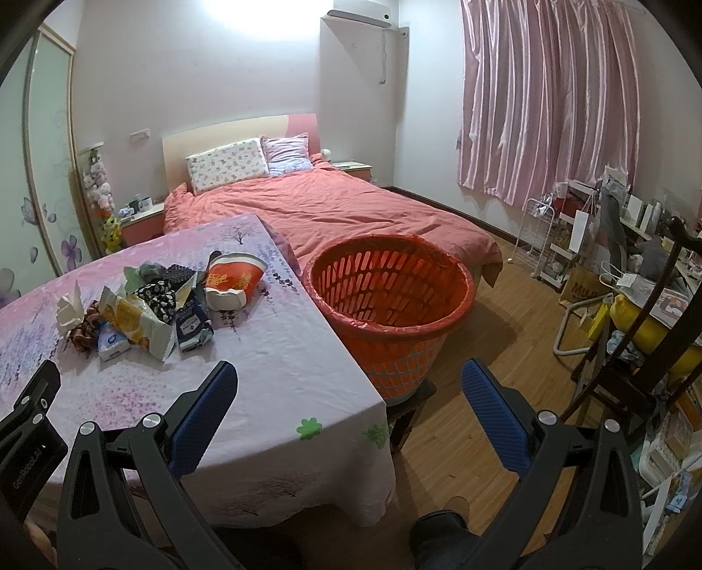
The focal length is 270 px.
Point to an orange basket.
column 388, row 302
please estimate depth for the spot at pixel column 240, row 264
Use a full sentence.
From the look of it, the spot at pixel column 240, row 264 is 1.1 ft from the camera.
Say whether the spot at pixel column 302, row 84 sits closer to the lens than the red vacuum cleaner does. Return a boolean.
I don't see a red vacuum cleaner.
Find the salmon cover. Give the pixel, then the depth in feet.
column 333, row 210, 4.4 ft
